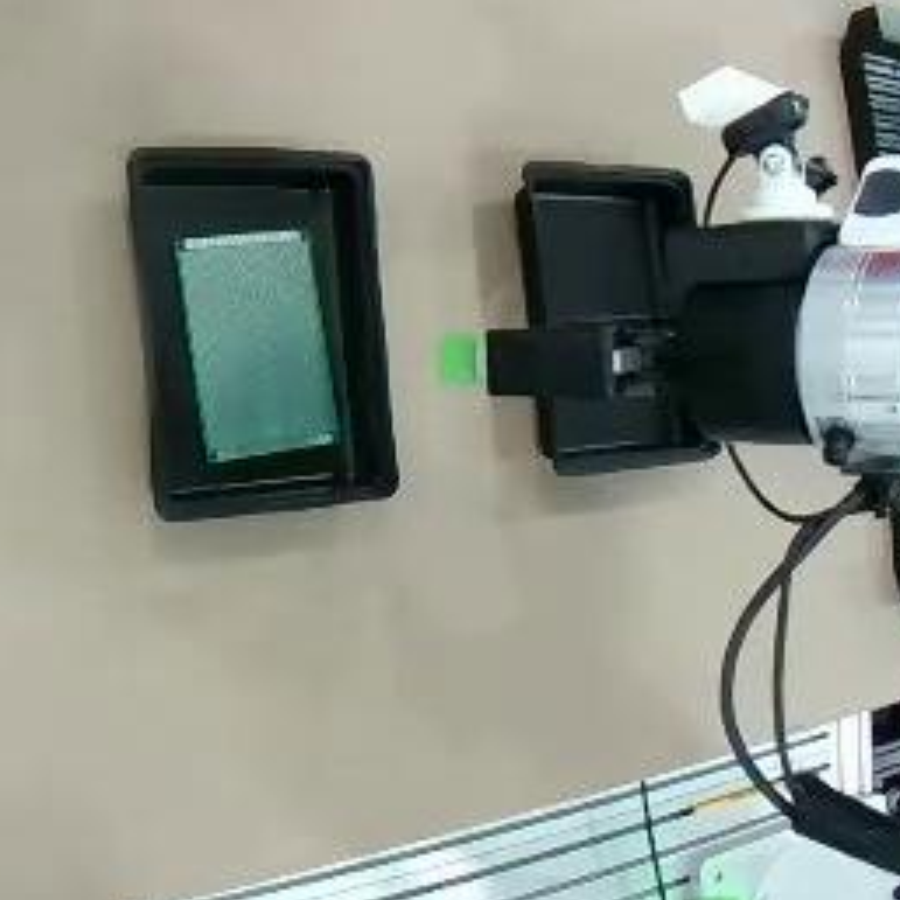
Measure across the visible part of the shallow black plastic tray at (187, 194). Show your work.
Real size ≈ 12.7 cm
Edges: (146, 336), (380, 316)
Apparent size = sqrt((380 - 146)^2 + (336 - 316)^2) = 235 px
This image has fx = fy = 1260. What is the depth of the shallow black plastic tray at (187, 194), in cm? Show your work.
Distance = focal length * real size / apparent size = 1260 * 12.7 / 235 = 68.1 cm
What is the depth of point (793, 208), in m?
0.473
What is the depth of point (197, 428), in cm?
65.8
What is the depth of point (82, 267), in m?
0.627
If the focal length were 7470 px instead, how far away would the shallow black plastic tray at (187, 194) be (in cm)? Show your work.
Distance = focal length * real size / apparent size = 7470 * 12.7 / 235 = 403.7 cm
